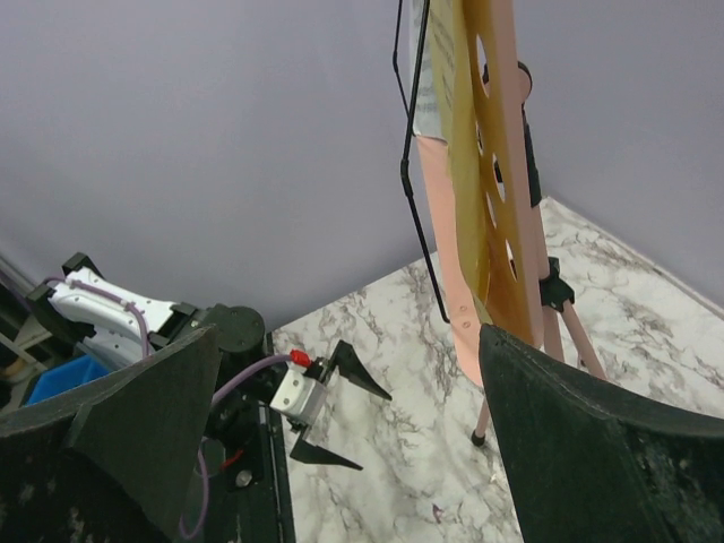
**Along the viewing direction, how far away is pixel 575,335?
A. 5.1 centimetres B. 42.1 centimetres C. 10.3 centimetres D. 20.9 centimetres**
B.

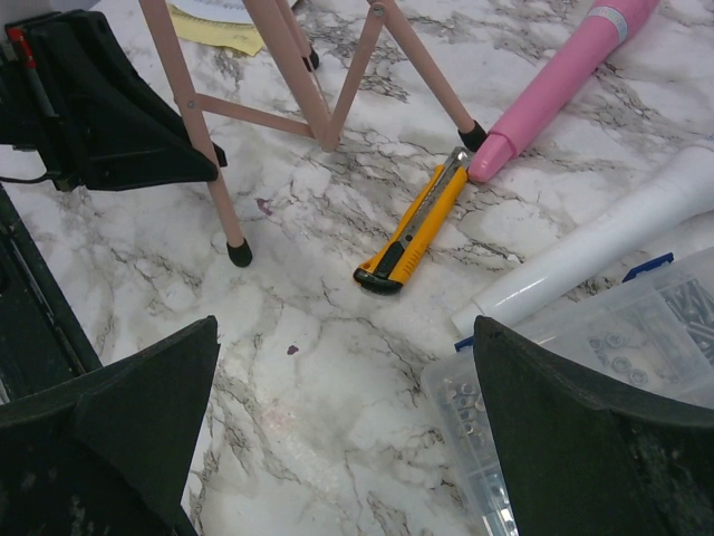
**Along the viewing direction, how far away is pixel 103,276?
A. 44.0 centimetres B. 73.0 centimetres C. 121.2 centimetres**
A.

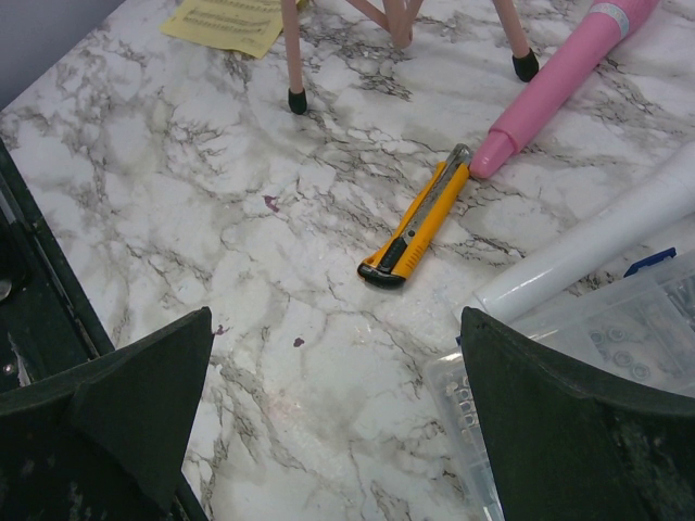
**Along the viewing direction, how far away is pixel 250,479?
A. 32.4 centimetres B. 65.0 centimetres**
A.

